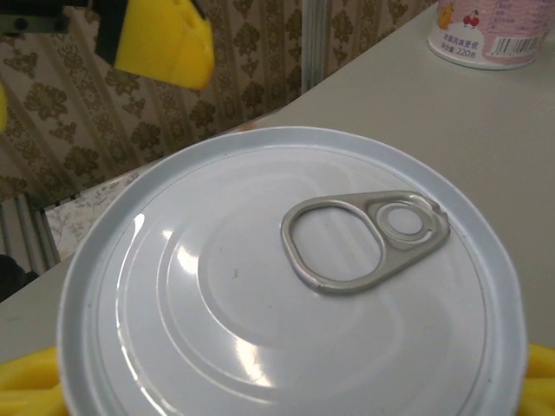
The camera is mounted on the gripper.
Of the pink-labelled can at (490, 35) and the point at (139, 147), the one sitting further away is the point at (139, 147).
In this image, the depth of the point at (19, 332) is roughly 4.5 inches.
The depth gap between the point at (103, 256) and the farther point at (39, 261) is 19.1 inches.
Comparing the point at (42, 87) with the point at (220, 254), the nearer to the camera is the point at (220, 254).
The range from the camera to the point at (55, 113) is 24.4 inches.
